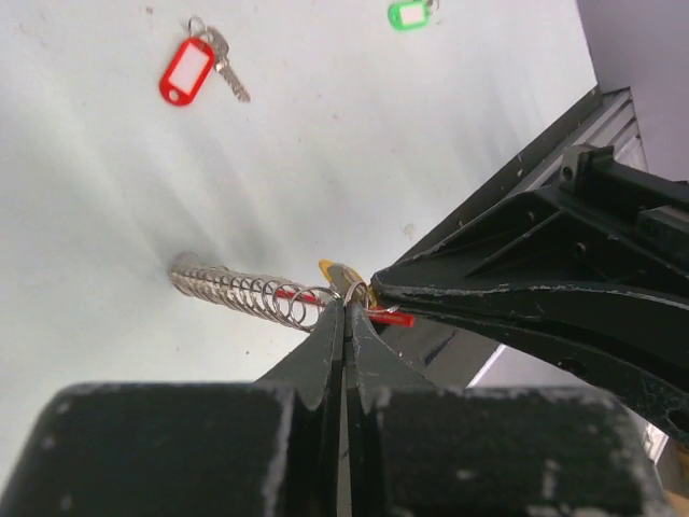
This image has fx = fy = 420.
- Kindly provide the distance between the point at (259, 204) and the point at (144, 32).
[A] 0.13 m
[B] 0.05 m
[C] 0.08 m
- A
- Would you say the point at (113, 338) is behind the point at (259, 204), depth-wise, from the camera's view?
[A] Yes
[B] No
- B
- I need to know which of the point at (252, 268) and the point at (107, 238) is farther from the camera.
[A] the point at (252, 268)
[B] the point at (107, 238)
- A
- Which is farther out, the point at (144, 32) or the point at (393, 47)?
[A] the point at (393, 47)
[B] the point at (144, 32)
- A
